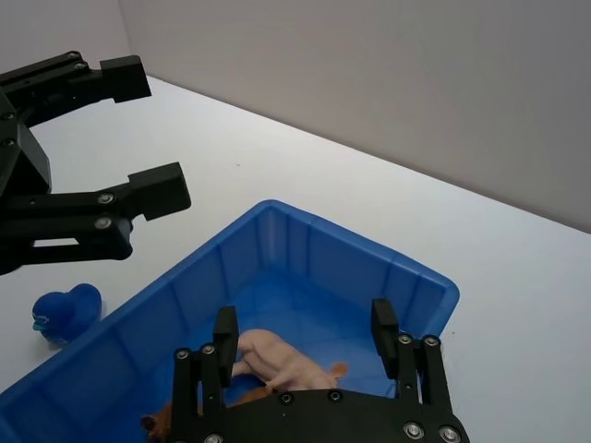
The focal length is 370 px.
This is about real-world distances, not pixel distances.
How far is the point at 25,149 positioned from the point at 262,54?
478 mm

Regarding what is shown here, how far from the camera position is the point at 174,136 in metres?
0.560

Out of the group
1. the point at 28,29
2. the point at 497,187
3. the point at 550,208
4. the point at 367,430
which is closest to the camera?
the point at 367,430

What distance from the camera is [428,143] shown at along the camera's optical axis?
0.470 m

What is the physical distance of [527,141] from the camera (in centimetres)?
39.6

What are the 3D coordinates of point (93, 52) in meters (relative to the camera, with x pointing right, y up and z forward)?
(-0.385, 0.327, 0.693)

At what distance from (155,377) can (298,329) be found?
0.115 metres

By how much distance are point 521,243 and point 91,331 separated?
0.402m

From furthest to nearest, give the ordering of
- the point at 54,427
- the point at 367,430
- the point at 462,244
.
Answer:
the point at 462,244 > the point at 54,427 > the point at 367,430

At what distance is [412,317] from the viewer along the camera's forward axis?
284mm

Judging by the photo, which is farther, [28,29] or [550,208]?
[28,29]

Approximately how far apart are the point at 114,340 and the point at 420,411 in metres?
0.201

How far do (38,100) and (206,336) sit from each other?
20.6cm

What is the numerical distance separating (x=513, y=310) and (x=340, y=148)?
30.4 centimetres

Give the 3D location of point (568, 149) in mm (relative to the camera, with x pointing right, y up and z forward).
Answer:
(286, 75, 376)

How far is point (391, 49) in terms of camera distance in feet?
1.446

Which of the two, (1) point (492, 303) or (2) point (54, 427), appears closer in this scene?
(2) point (54, 427)

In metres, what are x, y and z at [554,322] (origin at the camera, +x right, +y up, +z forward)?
(0.225, -0.087, 0.311)

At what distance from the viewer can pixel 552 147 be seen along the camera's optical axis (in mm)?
383

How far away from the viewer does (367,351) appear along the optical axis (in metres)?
0.289

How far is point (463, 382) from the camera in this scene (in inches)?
10.71

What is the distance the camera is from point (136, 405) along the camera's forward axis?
25.6cm
